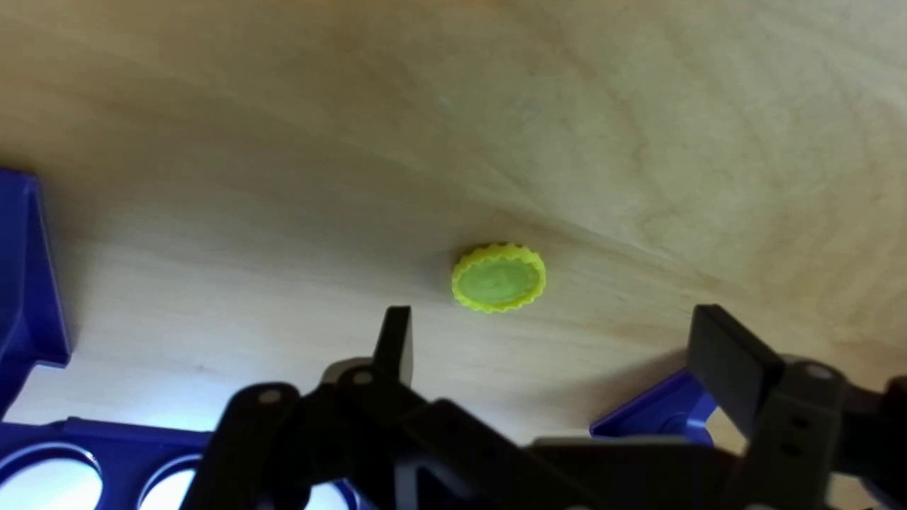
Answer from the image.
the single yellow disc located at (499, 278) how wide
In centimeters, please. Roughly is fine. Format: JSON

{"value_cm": 3}

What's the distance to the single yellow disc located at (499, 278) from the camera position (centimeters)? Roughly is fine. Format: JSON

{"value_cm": 17}

